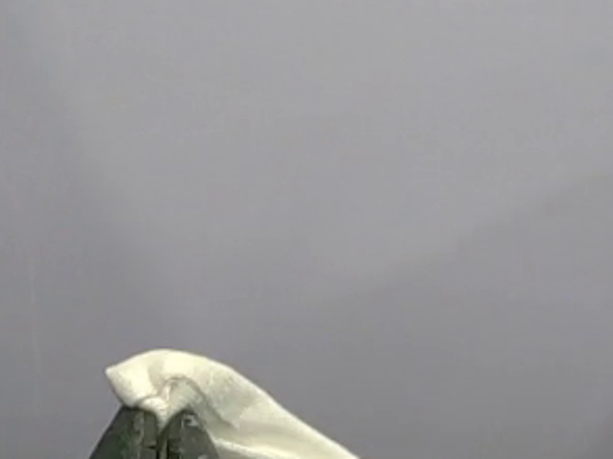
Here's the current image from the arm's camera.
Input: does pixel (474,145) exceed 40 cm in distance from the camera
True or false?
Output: true
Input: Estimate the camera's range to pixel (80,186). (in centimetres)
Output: 78.3 cm
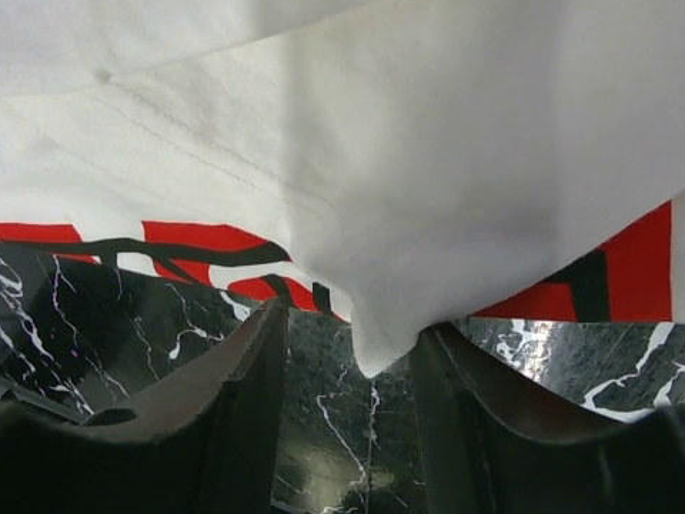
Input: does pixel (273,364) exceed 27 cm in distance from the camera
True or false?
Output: false
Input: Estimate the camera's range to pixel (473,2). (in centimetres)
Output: 9.3 cm
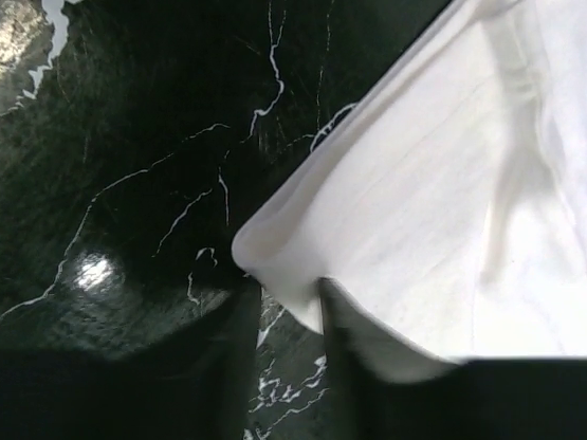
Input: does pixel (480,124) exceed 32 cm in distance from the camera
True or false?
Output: false
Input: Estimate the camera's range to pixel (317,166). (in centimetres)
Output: 13.8 cm
